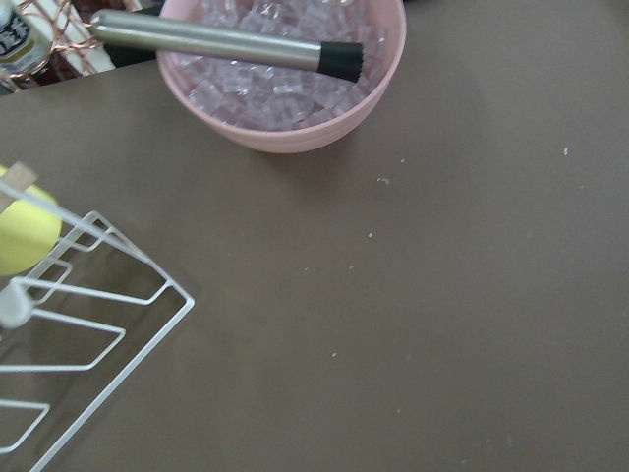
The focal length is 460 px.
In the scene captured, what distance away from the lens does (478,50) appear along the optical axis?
452 millimetres

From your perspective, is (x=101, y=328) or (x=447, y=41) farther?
(x=447, y=41)

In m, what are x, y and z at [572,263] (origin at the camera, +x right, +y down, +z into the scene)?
(0.217, 0.021, 0.385)

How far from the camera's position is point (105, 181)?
44.1cm

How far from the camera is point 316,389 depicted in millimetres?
371

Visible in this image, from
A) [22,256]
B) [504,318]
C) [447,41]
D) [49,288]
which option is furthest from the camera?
[447,41]

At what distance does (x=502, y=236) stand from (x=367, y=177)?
0.130m

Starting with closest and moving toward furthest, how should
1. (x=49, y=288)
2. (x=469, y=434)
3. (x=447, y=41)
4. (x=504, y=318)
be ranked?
1. (x=469, y=434)
2. (x=504, y=318)
3. (x=49, y=288)
4. (x=447, y=41)

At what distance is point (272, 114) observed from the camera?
1.290ft

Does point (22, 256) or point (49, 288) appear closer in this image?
point (22, 256)

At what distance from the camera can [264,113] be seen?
39.4 centimetres

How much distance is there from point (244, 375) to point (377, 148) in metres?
0.235

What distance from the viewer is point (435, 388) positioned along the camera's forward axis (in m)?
0.365

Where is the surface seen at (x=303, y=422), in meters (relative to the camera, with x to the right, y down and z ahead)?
(-0.009, 0.147, 0.365)

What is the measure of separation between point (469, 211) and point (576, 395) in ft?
0.553

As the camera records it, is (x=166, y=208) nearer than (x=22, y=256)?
No

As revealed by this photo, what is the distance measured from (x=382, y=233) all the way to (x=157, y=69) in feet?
0.952

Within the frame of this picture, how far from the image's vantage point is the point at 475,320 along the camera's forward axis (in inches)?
14.88

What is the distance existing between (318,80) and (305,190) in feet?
0.320

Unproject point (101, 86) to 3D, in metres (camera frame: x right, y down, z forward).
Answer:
(-0.221, -0.158, 0.474)

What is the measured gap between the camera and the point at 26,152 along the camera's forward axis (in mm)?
458

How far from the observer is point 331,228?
1.346 ft

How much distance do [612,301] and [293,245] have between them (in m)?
0.270
